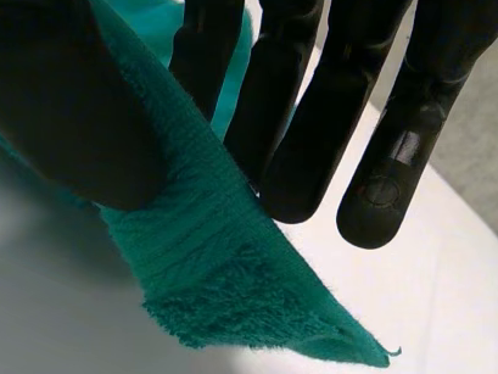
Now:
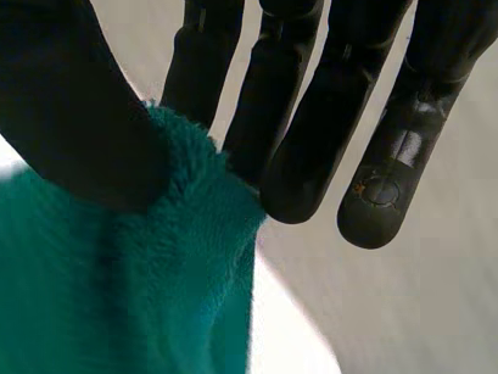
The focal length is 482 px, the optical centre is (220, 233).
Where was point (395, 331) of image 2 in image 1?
out of view
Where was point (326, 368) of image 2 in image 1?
[484, 225]
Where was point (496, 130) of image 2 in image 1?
out of view
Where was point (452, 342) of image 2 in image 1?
out of view
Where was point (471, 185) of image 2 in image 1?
out of view
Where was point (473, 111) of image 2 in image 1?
out of view
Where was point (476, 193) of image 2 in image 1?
out of view
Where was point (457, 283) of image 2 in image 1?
out of view
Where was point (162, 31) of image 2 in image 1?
out of view
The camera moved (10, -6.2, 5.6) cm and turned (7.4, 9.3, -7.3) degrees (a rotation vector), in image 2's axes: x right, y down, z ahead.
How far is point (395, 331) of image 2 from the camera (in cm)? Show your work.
In image 1: out of view, so can't triangulate
Estimated depth: about 60.3 cm
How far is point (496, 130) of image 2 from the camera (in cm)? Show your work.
In image 1: out of view, so can't triangulate
Estimated depth: about 51.1 cm
